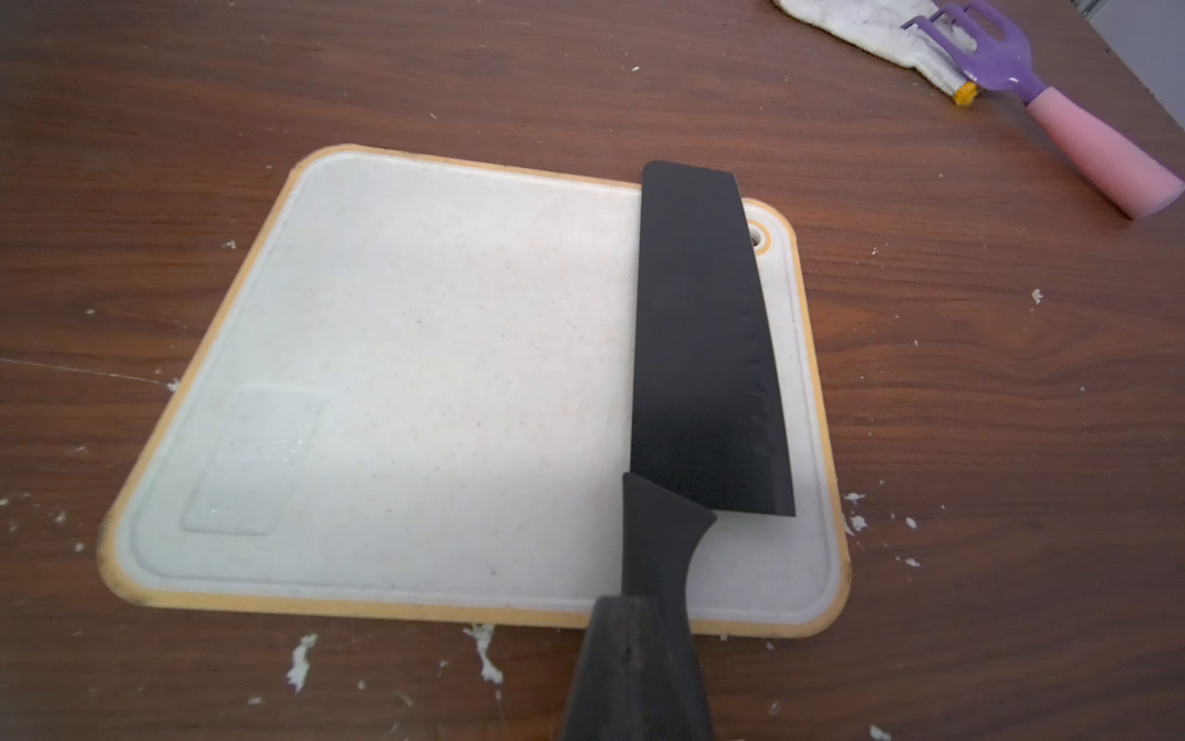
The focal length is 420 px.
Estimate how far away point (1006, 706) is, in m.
0.155
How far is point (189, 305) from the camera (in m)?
0.184
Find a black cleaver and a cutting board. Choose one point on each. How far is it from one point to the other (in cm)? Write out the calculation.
Black cleaver: at (710, 456), depth: about 17.7 cm
Cutting board: at (384, 459), depth: about 16.3 cm
Difference in the image plane: about 13.1 cm
Depth difference = 17.7 - 16.3 = 1.4 cm
Distance = sqrt(difference in the image plane^2 + depth difference^2) = sqrt(13.1^2 + 1.4^2) = 13.2 cm
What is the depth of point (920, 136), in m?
0.309
